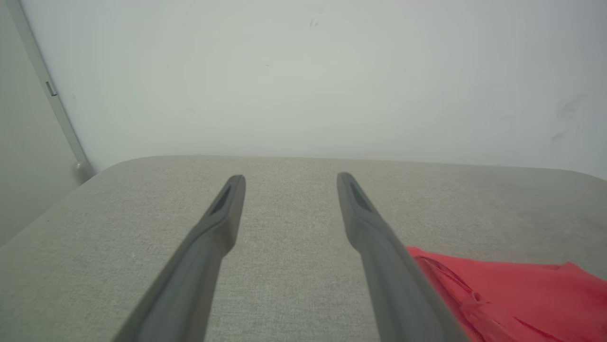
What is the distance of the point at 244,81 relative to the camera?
1.904 feet

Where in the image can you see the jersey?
[511,294]

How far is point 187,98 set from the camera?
1.978 feet

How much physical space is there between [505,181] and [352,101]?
14.30 inches

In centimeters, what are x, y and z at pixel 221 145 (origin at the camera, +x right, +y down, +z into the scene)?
(-22.9, -5.1, 66.7)

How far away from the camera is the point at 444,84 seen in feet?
1.904

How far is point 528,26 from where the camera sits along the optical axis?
1.689 feet

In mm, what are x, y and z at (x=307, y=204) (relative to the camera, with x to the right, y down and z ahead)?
(9, 60, 340)

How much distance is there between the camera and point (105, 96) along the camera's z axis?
1.973 ft

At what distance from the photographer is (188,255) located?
0.065 meters

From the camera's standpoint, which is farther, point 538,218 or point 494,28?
point 494,28

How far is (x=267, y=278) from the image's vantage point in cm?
23.6

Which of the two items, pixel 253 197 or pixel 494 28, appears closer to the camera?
pixel 253 197

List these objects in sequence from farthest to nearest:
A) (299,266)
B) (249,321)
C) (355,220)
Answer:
(299,266)
(249,321)
(355,220)

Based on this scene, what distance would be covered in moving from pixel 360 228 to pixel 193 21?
61.4 cm

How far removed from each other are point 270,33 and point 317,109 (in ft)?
0.687

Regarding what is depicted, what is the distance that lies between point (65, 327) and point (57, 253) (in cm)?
11.0

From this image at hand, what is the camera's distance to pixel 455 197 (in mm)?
366
